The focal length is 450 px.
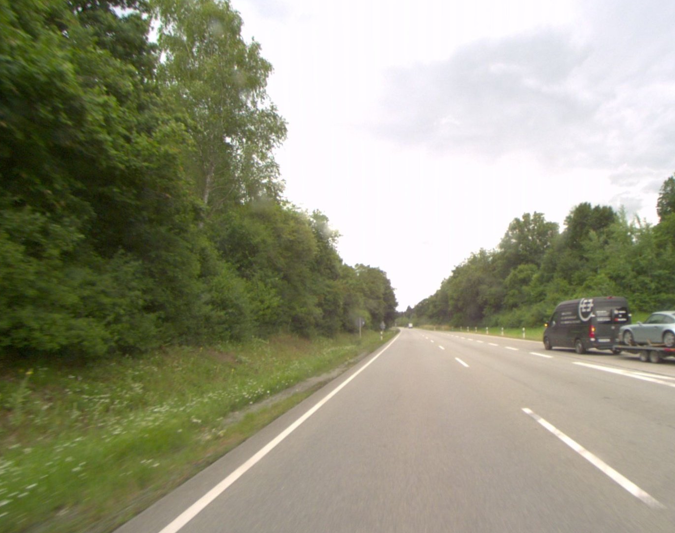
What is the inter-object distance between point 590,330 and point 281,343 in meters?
15.2

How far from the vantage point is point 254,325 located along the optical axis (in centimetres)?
2152

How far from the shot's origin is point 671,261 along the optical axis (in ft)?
116

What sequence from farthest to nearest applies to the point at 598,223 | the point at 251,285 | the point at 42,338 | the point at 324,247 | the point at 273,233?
the point at 598,223 > the point at 324,247 > the point at 273,233 > the point at 251,285 > the point at 42,338

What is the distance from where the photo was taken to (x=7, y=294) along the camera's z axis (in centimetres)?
875

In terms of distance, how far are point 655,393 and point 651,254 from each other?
34.9m

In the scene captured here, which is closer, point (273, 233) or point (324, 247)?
point (273, 233)

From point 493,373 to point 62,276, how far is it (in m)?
11.5

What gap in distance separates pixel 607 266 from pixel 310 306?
122 ft

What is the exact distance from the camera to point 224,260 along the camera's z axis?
878 inches

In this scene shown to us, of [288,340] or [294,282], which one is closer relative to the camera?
[288,340]

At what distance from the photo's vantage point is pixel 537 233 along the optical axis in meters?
74.3

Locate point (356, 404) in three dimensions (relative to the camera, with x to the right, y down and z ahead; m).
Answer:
(0.45, 2.96, 9.34)

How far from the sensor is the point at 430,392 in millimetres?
10252

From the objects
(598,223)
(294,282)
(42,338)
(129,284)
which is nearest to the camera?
(42,338)

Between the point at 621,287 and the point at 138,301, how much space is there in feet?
140

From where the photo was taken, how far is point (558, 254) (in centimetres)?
5659

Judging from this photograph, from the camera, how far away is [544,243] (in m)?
73.1

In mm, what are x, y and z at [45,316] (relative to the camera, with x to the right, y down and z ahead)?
(-5593, 1075, 9829)

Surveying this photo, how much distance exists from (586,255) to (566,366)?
45837mm

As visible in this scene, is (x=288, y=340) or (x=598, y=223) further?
(x=598, y=223)

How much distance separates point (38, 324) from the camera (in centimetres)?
915

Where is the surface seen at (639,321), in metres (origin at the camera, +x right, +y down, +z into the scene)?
(12.18, 2.11, 16.09)
